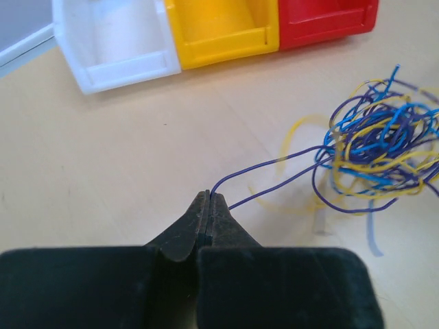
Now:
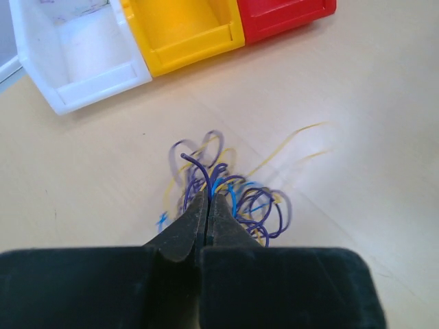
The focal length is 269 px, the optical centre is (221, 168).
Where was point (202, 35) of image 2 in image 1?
[237, 35]
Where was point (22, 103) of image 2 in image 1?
[49, 76]
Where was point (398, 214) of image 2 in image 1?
[404, 240]
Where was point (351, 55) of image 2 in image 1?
[381, 75]
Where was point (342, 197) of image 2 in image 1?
[352, 215]
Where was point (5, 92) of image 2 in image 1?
[33, 62]
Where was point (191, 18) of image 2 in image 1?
[226, 14]
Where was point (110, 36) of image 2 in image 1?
[143, 21]
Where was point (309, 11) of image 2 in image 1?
[347, 26]
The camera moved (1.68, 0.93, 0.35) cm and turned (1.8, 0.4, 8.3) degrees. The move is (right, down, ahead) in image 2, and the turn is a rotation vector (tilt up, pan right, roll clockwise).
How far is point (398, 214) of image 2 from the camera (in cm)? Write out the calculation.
In image 1: (404, 240)
Lens distortion: small
With the camera's turn undone = (404, 240) rotated by (-1.8, -0.4, -8.3) degrees = (412, 222)
Disparity in x = 412 - 398 = 14 px
Pixels from centre = 412 - 221 = 191 px
Depth = (focal length * move right - pixels from centre * move ahead) / disparity = (269 * 1.68 - 191 * 0.35) / 14 = (451.92 - 66.85) / 14 = 385.07 / 14 = 27.5 cm
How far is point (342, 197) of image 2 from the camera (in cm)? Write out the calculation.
In image 1: (352, 215)
Lens distortion: small
With the camera's turn undone = (352, 215) rotated by (-1.8, -0.4, -8.3) degrees = (356, 204)
Disparity in x = 356 - 342 = 14 px
Pixels from centre = 356 - 221 = 135 px
Depth = (focal length * move right - pixels from centre * move ahead) / disparity = (269 * 1.68 - 135 * 0.35) / 14 = (451.92 - 47.25) / 14 = 404.67 / 14 = 28.9 cm
